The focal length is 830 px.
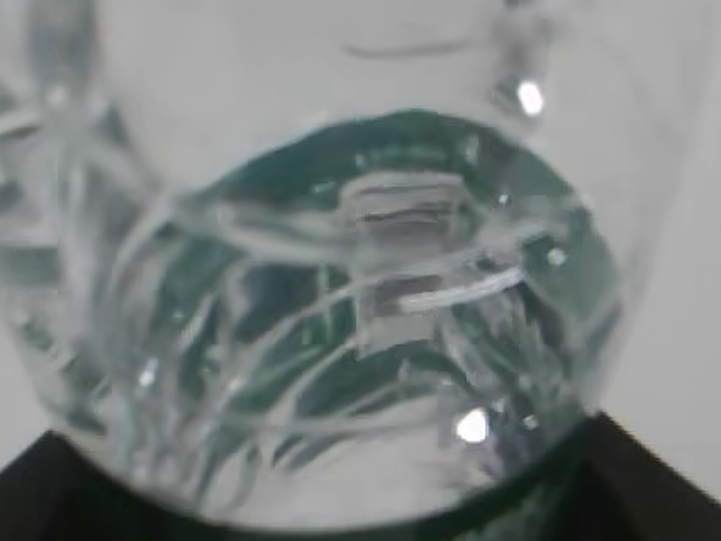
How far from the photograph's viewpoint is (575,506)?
0.099m

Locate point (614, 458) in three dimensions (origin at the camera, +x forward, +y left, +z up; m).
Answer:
(0.095, -0.028, -0.021)

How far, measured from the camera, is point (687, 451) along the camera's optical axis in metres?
0.368

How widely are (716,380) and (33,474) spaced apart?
337 mm

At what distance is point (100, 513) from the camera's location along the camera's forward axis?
0.097 meters

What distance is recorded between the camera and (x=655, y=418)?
36.3 cm

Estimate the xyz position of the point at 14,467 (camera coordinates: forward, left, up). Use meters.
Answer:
(0.090, 0.037, -0.021)

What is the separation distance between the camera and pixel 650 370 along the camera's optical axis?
0.360 metres

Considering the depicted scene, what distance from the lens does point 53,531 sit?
0.082m

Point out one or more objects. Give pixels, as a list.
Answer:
- bottle (311, 197)

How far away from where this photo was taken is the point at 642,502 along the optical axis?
0.087m

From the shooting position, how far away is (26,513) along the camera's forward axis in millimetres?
81
